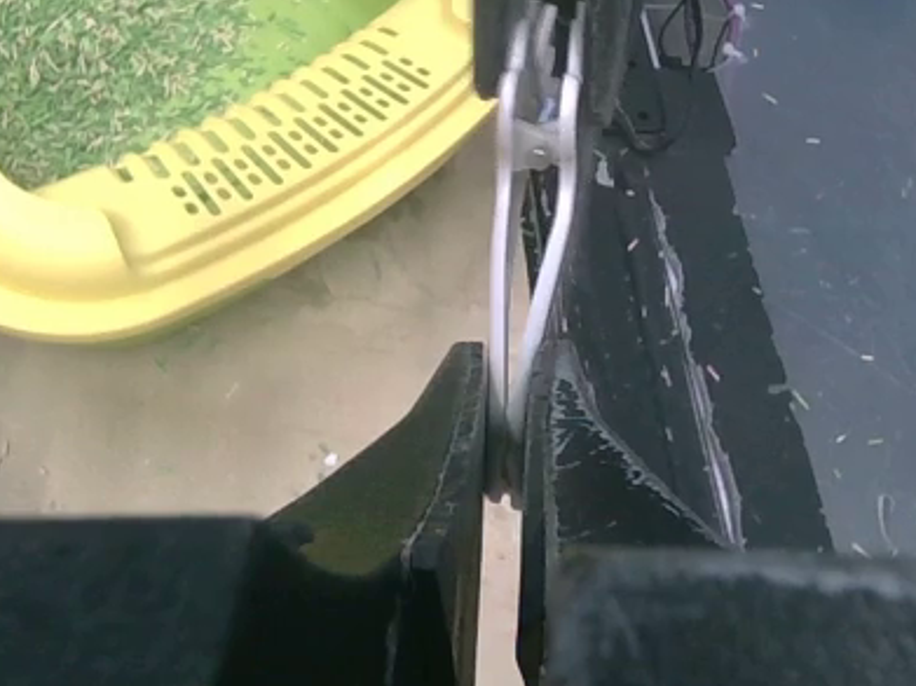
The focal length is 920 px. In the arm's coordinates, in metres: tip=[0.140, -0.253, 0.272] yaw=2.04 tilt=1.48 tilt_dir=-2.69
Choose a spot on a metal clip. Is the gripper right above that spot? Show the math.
Metal clip: pixel (537, 99)
Where the gripper would land: (407, 672)
Gap right in the picture ≈ 0.000 m
Gap up in the picture ≈ 0.045 m
Picture right, in the arm's axes = (cos(yaw), sin(yaw)) = (cos(2.04), sin(2.04)) = (-0.452, 0.892)
Picture up, in the arm's axes = (-sin(yaw), cos(yaw)) = (-0.892, -0.452)
Move = gap right × picture right + gap up × picture up = 0.000 × (-0.452, 0.892) + 0.045 × (-0.892, -0.452) = (-0.040, -0.020) m
New position = tip + move = (0.140, -0.253) + (-0.040, -0.020) = (0.100, -0.273) m
Distance to move = √((-0.040)² + (-0.020)²) = 0.045 m
Lined up (within 0.02 m)? 0.045 ≥ 0.02, so no
